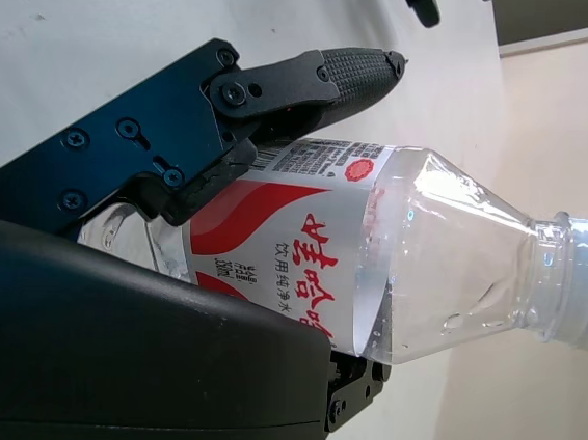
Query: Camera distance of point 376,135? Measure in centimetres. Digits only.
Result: 41
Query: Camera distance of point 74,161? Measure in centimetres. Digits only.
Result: 7
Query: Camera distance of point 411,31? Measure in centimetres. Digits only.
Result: 48
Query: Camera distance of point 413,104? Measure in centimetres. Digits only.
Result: 48
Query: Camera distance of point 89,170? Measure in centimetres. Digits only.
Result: 7
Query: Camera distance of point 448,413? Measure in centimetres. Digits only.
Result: 64
